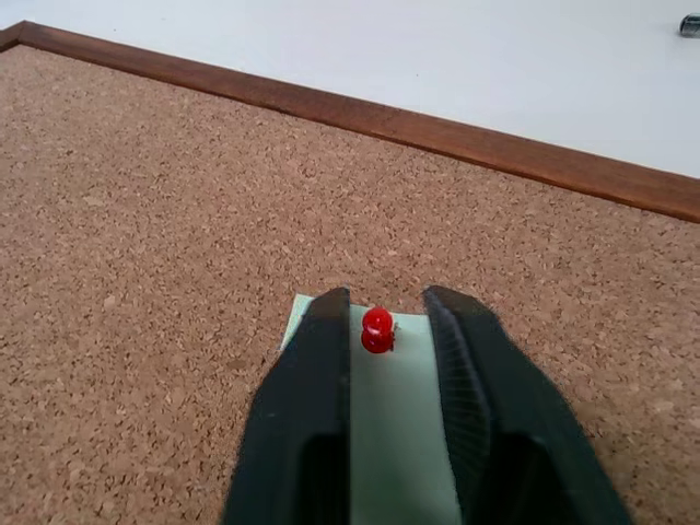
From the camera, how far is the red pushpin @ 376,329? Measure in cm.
I'd say 9.5 centimeters.

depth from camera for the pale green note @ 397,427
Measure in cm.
9.1 centimeters or so.

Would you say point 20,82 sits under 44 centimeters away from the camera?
yes

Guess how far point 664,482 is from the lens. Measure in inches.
Approximately 3.2 inches.

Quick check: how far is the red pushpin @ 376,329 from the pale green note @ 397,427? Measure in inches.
I get 0.8 inches.

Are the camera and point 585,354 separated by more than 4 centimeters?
yes

